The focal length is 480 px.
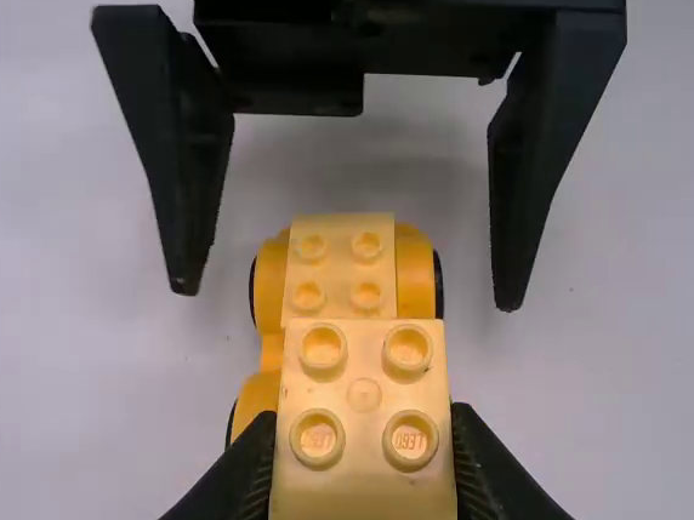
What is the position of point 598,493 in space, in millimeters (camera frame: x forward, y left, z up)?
(135, -74, -69)

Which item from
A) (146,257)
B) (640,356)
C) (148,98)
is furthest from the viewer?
(146,257)

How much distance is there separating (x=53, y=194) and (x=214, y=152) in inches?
3.91

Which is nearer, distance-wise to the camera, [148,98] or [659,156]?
[148,98]

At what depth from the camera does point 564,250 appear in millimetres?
179

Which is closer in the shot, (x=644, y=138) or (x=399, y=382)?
(x=399, y=382)

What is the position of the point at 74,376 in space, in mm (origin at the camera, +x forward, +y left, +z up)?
(167, 95, -41)

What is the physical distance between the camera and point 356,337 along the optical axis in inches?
3.65

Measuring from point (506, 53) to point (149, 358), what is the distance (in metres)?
0.155

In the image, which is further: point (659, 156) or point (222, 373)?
point (659, 156)

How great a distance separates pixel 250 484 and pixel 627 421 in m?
0.129

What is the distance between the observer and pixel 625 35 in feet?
0.377

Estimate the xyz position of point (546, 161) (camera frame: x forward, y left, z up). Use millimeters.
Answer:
(123, -53, 26)

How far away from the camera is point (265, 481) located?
0.075 meters

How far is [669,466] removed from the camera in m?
0.137

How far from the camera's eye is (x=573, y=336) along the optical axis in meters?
0.161

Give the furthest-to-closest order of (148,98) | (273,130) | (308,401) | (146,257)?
(273,130) → (146,257) → (148,98) → (308,401)

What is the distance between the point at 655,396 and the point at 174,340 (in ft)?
0.537

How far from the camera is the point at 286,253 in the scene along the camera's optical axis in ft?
0.454

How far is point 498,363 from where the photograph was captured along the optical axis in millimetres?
158

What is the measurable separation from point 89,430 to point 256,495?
0.113 metres

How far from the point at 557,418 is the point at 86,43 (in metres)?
0.303

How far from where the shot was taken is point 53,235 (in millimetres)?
200
